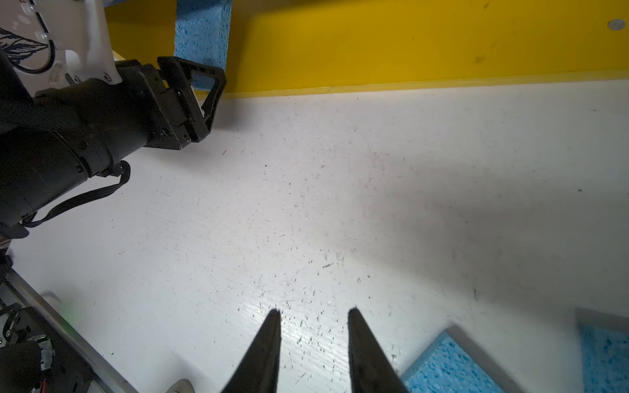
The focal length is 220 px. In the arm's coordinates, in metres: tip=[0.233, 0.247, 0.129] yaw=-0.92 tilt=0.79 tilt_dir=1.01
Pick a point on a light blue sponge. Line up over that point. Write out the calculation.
Light blue sponge: at (204, 17)
Spot straight below the gripper: (354, 284)
Offset right in the image ≈ -0.137 m
Offset up in the image ≈ 0.260 m
Image right, in the arm's axes = (cos(yaw), sin(yaw)) = (cos(-0.92), sin(-0.92)) = (0.606, -0.796)
Image up, in the arm's axes = (-sin(yaw), cos(yaw)) = (0.796, 0.606)
Move = offset right * image right + offset up * image up = -0.137 * (0.606, -0.796) + 0.260 * (0.796, 0.606) = (0.124, 0.267) m
New position = tip + move = (0.233, 0.247) + (0.124, 0.267) = (0.357, 0.514) m
Length of the move = sqrt(0.124^2 + 0.267^2) = 0.294 m
Lined up already (within 0.02 m)? 0.294 >= 0.02, so no
